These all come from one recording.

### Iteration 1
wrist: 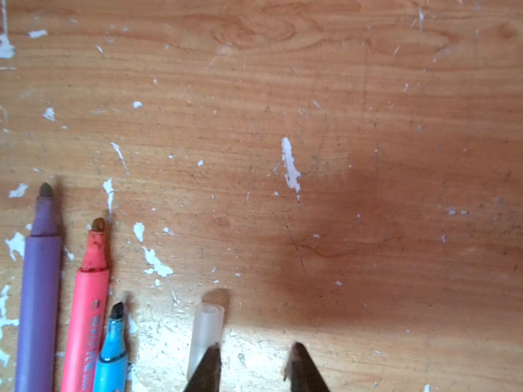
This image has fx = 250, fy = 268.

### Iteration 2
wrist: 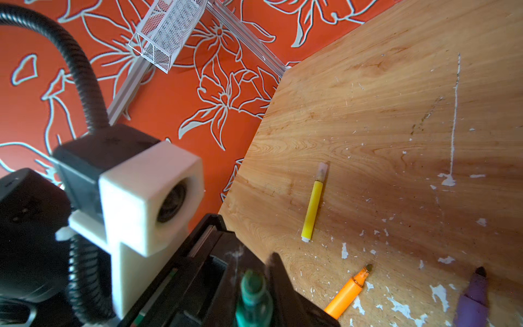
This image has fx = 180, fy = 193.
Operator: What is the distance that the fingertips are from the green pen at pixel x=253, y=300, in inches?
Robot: About 1.2 inches
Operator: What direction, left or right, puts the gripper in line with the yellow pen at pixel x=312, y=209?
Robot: Right
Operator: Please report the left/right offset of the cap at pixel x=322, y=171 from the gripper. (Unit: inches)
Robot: Right: 5.0 inches
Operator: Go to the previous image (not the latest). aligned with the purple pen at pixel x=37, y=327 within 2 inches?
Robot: No
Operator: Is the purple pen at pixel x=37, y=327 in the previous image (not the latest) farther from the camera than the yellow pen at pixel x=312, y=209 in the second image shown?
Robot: No
